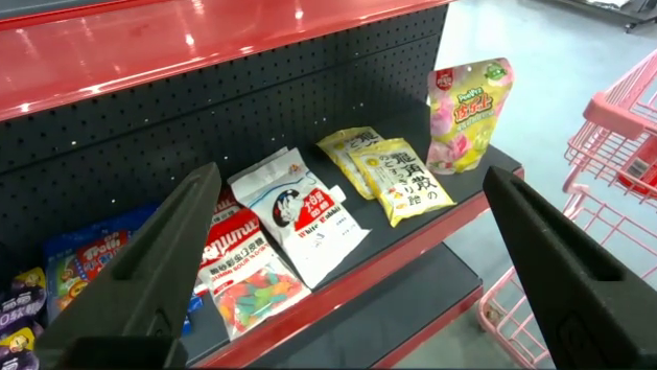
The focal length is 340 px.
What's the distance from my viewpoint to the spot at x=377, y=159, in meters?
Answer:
0.669
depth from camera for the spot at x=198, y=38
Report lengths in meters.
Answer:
0.192
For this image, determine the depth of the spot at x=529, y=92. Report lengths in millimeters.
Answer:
1981
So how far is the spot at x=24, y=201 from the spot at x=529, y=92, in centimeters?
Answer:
227.2
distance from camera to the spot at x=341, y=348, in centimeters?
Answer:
82.8
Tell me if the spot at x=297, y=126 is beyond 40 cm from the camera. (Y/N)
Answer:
Y.
